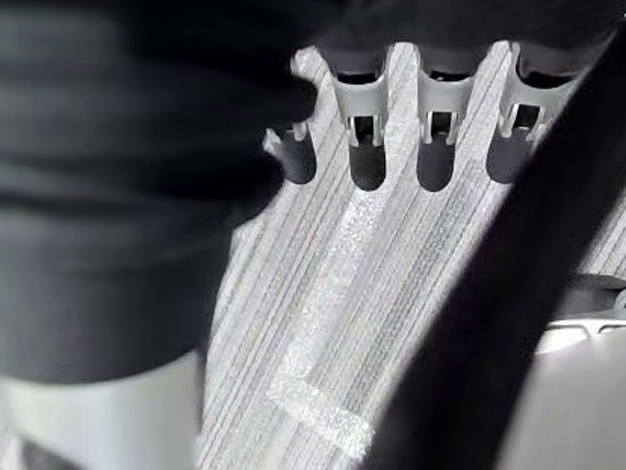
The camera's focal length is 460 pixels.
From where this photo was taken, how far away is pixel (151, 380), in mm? 64 mm
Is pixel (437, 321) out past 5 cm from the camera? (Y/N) Y
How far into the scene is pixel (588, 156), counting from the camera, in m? 0.058 m
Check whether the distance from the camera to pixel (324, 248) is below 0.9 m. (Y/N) Y
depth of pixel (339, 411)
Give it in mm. 625 mm
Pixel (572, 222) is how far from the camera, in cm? 6.0 cm
